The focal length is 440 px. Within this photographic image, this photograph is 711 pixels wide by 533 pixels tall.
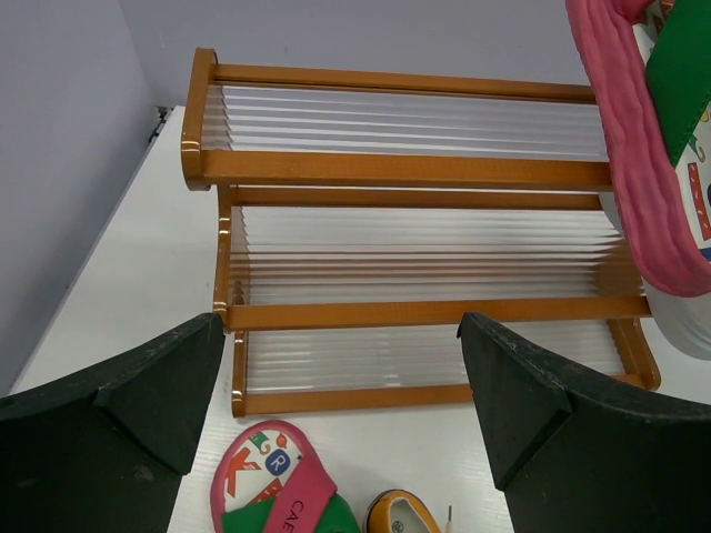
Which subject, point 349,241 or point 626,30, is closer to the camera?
point 626,30

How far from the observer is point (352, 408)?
463mm

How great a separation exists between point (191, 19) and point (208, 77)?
1.238 ft

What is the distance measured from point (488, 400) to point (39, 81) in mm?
548

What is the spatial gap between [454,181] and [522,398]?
0.204 metres

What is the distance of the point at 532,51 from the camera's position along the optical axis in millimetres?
524

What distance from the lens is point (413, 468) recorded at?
458 mm

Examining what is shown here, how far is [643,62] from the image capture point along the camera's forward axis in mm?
252

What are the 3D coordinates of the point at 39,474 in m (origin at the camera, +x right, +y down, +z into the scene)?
(-0.048, 0.031, 0.065)

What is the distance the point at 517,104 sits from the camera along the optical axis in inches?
12.56

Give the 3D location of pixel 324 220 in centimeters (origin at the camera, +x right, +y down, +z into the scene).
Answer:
(-4.6, -7.2, 59.6)

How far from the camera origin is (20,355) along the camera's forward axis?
0.492 meters

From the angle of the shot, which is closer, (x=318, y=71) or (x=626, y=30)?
(x=626, y=30)

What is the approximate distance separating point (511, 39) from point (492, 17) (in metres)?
0.037

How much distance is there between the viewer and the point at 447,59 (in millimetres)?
552

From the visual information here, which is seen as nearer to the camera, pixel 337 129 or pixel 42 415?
pixel 42 415

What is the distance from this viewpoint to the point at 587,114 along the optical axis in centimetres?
33.0

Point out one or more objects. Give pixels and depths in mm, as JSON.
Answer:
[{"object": "shoe shelf", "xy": [411, 169], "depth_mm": 277}]
